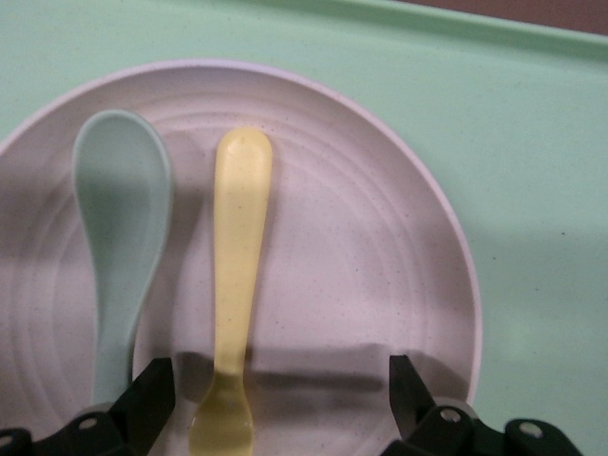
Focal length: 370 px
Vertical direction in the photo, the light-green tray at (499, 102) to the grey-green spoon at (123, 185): down.
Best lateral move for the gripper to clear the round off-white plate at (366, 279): left.
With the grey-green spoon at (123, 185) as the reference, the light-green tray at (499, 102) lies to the right in the picture.
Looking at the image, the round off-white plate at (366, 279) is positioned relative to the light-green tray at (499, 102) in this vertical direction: down.
